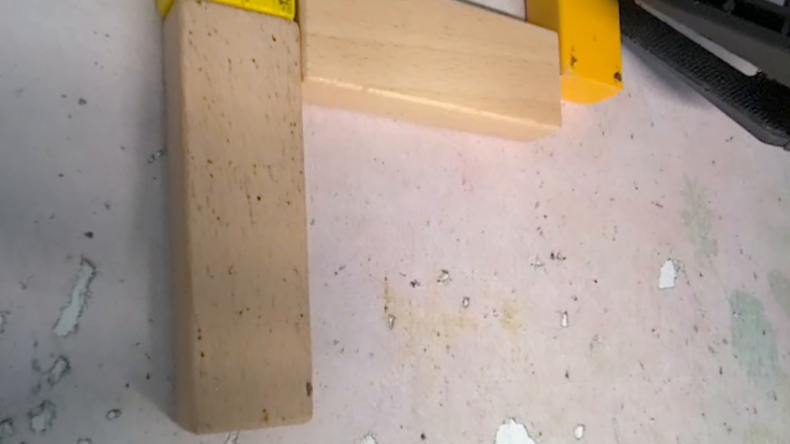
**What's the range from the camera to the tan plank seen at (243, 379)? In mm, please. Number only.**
137

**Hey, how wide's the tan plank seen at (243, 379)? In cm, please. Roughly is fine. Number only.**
3

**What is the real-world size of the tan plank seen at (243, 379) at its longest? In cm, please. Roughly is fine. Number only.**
9

